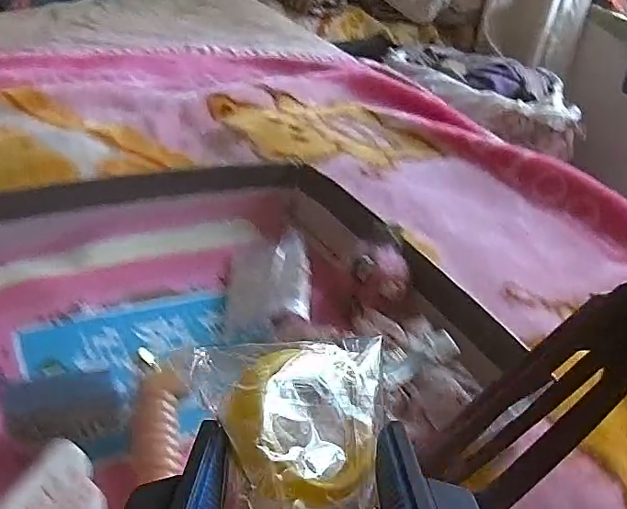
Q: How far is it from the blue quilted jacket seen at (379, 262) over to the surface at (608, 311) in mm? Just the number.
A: not in this picture
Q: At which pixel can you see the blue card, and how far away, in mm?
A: (118, 342), 247 mm
